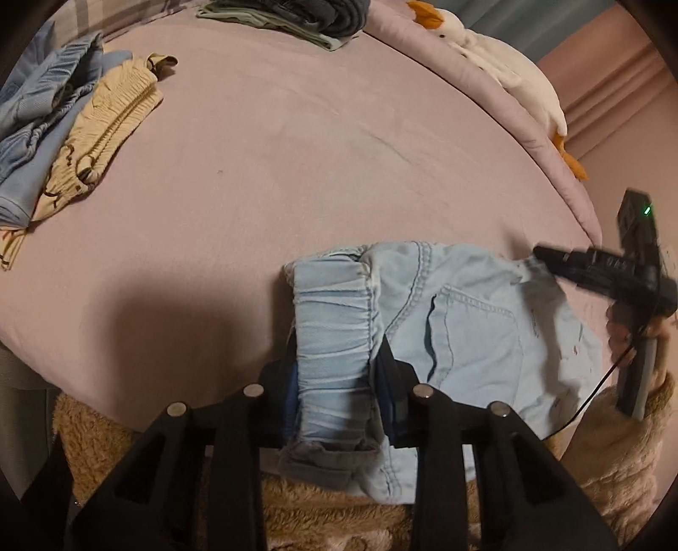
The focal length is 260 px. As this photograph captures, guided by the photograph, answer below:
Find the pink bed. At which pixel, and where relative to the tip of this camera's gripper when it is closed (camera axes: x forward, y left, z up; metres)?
[275,148], offset (0.030, 0.044, 0.123)

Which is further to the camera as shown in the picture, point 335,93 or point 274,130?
point 335,93

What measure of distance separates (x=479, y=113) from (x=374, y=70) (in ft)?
1.020

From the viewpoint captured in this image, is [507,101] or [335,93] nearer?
[335,93]

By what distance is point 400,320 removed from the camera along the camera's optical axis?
14.8 cm

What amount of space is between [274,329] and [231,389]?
0.037 m

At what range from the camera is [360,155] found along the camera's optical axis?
0.640 ft

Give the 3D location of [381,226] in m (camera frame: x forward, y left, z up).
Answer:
(0.177, -0.029, 0.035)

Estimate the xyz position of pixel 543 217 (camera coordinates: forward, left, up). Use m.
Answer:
(0.390, -0.403, 0.118)

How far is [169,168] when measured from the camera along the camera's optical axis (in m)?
0.123

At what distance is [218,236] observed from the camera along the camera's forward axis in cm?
12.6

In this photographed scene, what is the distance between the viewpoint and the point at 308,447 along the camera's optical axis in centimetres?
8.2

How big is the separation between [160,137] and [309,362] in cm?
16.9

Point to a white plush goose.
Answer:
[487, 55]

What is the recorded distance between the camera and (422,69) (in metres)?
0.399

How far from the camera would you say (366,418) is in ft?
0.296

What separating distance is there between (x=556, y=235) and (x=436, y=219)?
42.5 cm

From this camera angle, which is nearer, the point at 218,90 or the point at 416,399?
the point at 416,399

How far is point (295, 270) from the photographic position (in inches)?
4.26
